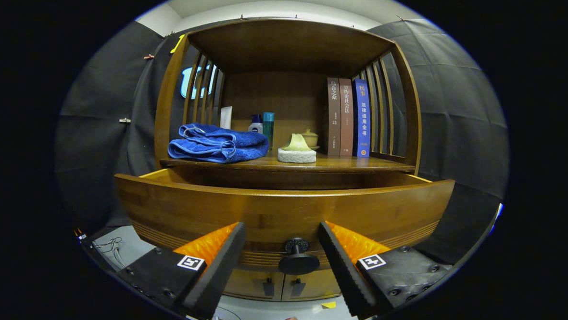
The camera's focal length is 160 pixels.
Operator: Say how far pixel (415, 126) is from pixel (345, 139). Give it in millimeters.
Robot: 214 mm
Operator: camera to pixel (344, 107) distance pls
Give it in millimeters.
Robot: 410 mm
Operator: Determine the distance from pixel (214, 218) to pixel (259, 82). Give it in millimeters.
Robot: 593 mm
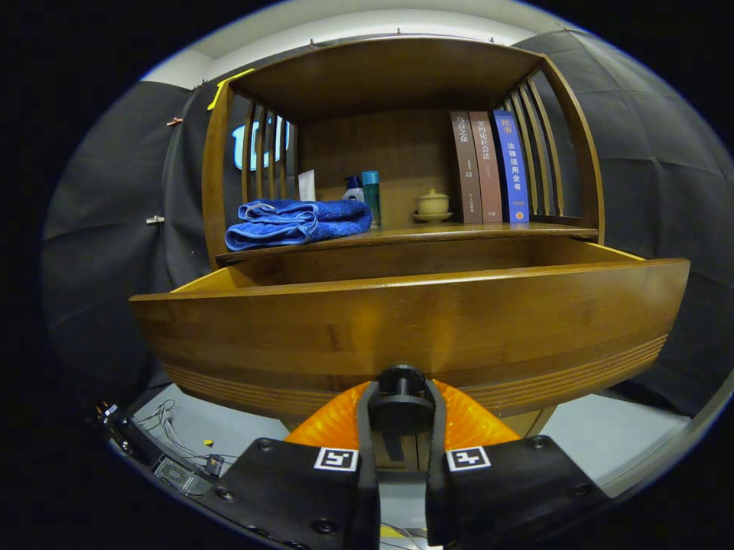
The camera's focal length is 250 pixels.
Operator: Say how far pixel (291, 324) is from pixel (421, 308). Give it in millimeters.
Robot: 73 mm
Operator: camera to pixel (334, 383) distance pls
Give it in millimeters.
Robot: 142 mm
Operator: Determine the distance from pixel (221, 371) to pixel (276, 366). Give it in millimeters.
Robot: 61 mm
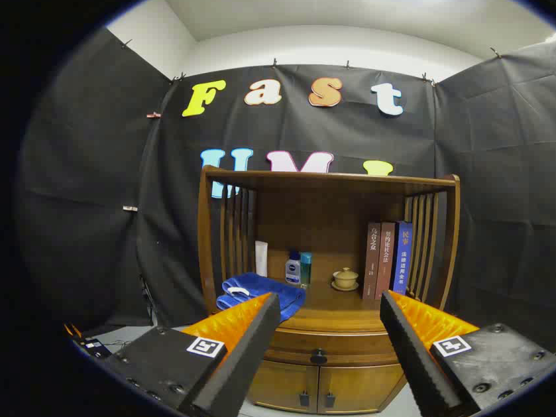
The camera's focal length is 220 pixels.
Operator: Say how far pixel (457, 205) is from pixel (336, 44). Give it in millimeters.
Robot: 1744 mm
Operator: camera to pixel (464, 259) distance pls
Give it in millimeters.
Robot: 730 mm
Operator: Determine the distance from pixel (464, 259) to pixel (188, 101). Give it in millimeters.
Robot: 2030 mm
